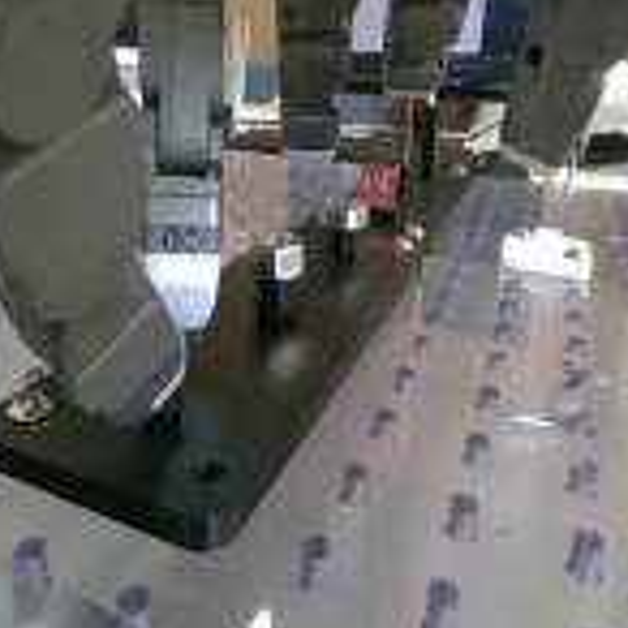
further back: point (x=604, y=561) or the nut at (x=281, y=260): The nut at (x=281, y=260).
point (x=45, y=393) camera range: 14.6 cm.
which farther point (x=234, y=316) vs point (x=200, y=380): Point (x=234, y=316).
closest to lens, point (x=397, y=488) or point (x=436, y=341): Point (x=397, y=488).
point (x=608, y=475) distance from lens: 14.1 cm.
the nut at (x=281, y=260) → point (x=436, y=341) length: 5.7 cm.
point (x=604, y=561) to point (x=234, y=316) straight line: 12.0 cm.
